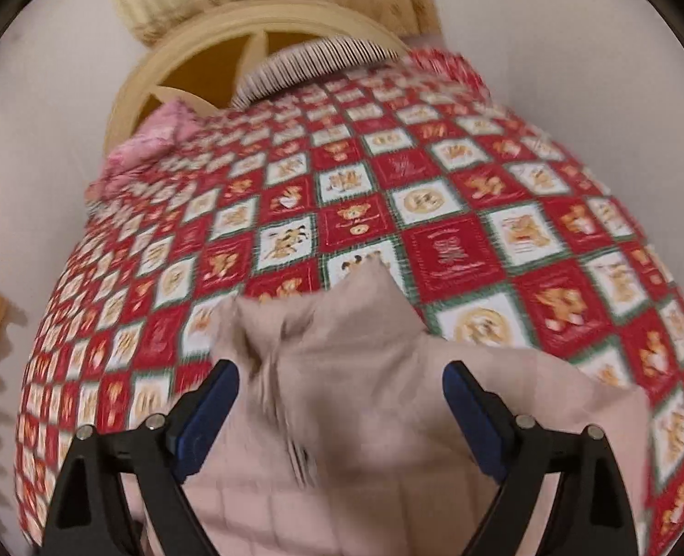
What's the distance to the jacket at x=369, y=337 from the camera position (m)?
I'd estimate 0.180 m.
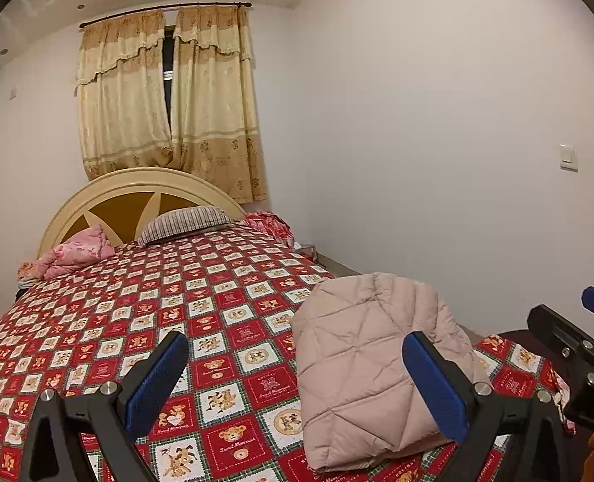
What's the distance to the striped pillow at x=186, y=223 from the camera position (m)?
I'd estimate 1.526 m.
